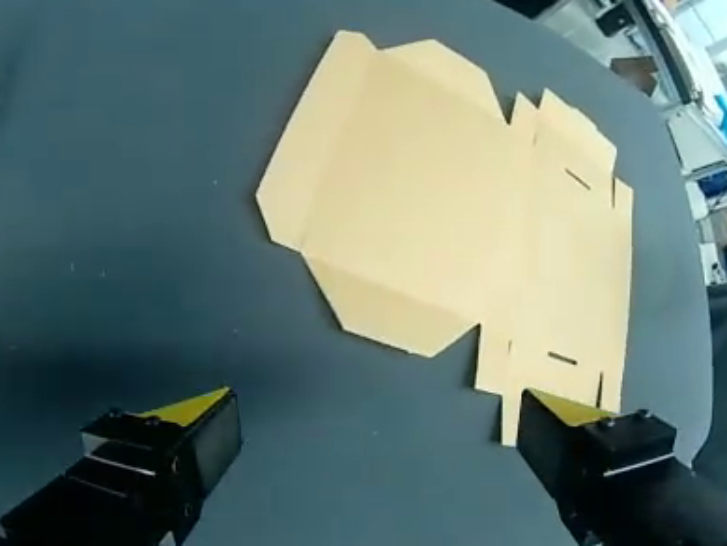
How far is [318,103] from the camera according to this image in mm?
259

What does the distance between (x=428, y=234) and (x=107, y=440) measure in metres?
0.245

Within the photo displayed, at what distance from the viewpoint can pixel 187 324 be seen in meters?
0.204

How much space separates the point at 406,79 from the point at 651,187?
447 mm

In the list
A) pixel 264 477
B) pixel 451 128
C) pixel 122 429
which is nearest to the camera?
pixel 122 429

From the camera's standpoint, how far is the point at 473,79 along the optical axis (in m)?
0.326

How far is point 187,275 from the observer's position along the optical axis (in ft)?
0.684

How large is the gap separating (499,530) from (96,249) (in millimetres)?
358

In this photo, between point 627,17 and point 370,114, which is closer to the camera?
point 370,114

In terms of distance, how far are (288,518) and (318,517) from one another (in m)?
0.019

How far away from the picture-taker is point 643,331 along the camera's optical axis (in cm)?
39.8

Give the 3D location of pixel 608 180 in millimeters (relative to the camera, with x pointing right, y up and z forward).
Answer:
(300, 112, 408)

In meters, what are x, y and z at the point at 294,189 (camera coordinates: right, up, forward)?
(-0.044, 0.052, 0.242)

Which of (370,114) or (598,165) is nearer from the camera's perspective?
(370,114)

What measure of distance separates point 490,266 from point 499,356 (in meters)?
0.071

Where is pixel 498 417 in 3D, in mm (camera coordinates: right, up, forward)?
(104, -114, 281)

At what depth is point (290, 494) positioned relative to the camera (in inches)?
8.22

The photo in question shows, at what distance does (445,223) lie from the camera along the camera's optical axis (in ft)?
0.946

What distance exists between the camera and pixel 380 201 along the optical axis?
0.878ft

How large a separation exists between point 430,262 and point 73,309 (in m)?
0.234

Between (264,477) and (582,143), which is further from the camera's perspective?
(582,143)

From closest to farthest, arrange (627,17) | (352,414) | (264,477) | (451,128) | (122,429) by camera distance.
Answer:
1. (122,429)
2. (264,477)
3. (352,414)
4. (451,128)
5. (627,17)

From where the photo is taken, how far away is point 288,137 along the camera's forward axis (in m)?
0.245
